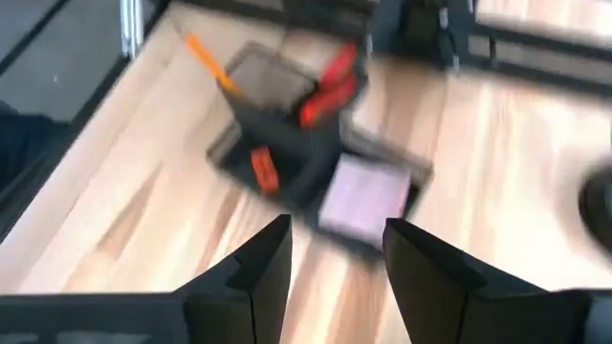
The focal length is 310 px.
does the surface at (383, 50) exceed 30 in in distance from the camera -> no
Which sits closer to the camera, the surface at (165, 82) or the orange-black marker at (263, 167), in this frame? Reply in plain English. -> The orange-black marker at (263, 167).
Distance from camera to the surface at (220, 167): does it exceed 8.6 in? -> yes
